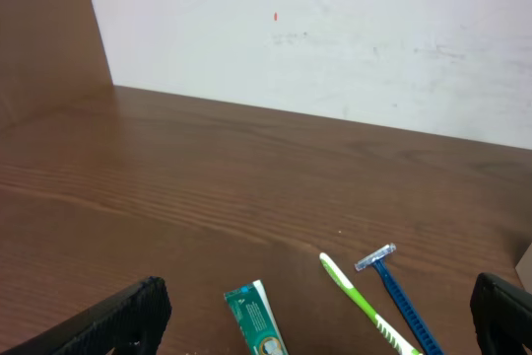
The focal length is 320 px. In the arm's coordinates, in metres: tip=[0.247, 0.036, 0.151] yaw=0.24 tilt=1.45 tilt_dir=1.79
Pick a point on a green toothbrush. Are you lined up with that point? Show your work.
Green toothbrush: at (396, 340)
Going straight down, the gripper lands: below the picture
Gap right in the picture ≈ 0.081 m
Gap up in the picture ≈ 0.076 m
Picture right, in the arm's axes = (cos(yaw), sin(yaw)) = (cos(0.24), sin(0.24)) = (0.971, 0.238)
Picture up, in the arm's axes = (-sin(yaw), cos(yaw)) = (-0.238, 0.971)
Move = gap right * picture right + gap up * picture up = 0.081 * (0.971, 0.238) + 0.076 * (-0.238, 0.971) = (0.061, 0.093) m
New position = tip + move = (0.247, 0.036) + (0.061, 0.093) = (0.308, 0.129) m
Distance to move = sqrt(0.061^2 + 0.093^2) = 0.111 m
Lined up (within 0.02 m)? 0.111 >= 0.02, so no
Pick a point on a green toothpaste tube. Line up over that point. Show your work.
Green toothpaste tube: at (247, 301)
Going straight down, the gripper lands: below the picture
Gap right in the picture ≈ -0.037 m
Gap up in the picture ≈ 0.104 m
Picture right, in the arm's axes = (cos(yaw), sin(yaw)) = (cos(0.24), sin(0.24)) = (0.971, 0.238)
Picture up, in the arm's axes = (-sin(yaw), cos(yaw)) = (-0.238, 0.971)
Move = gap right * picture right + gap up * picture up = -0.037 * (0.971, 0.238) + 0.104 * (-0.238, 0.971) = (-0.061, 0.092) m
New position = tip + move = (0.247, 0.036) + (-0.061, 0.092) = (0.186, 0.128) m
Distance to move = sqrt((-0.061)^2 + 0.092^2) = 0.110 m
Lined up before moving (within 0.02 m)? 0.110 >= 0.02, so no
